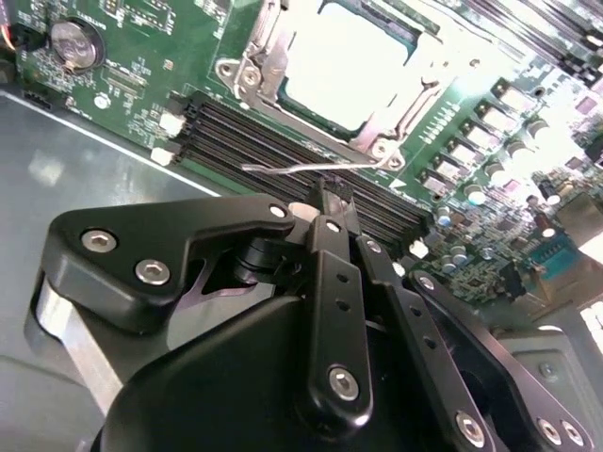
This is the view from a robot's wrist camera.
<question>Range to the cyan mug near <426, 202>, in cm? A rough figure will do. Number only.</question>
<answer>cyan mug not found</answer>
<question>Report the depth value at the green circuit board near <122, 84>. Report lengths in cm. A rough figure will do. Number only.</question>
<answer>18</answer>
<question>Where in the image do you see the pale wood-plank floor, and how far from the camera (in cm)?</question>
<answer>no pale wood-plank floor in view</answer>
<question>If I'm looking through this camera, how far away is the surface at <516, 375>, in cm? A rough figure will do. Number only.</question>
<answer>9</answer>
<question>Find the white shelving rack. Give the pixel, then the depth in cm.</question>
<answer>can't see any white shelving rack</answer>
